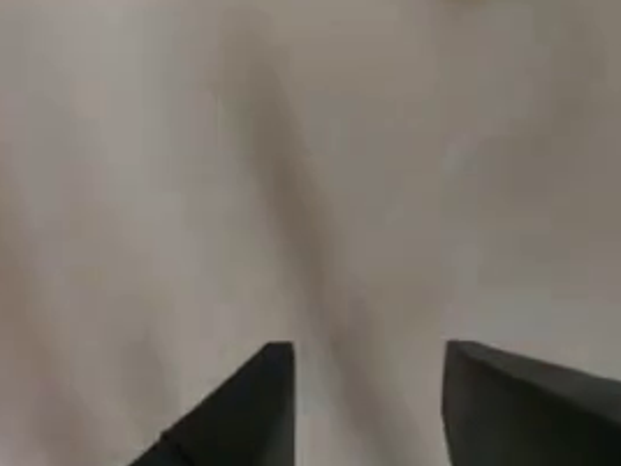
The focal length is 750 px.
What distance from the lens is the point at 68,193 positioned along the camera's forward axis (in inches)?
4.83

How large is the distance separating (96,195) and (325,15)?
1.85 inches

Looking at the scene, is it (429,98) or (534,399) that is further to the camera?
(429,98)

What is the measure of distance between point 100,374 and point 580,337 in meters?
0.081

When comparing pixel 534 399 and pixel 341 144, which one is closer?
pixel 534 399

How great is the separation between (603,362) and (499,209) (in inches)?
1.17

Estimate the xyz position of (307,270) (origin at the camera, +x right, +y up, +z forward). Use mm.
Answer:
(-1, -6, 120)

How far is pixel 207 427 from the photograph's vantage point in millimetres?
75

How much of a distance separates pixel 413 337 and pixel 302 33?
0.166 ft

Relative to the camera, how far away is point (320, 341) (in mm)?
124

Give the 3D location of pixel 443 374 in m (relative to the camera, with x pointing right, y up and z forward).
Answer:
(0.022, -0.023, 0.122)

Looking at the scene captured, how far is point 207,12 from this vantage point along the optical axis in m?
0.112

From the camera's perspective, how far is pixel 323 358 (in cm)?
12.4

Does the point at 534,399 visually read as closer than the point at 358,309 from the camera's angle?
Yes

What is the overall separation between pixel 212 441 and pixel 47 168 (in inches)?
2.69

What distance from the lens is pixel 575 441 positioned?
7.2 centimetres

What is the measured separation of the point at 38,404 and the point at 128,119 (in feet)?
0.184

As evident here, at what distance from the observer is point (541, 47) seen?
0.106m

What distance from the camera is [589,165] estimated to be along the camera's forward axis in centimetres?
11.0

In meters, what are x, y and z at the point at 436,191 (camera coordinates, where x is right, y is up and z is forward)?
(0.019, 0.006, 0.114)

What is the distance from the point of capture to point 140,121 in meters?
0.118
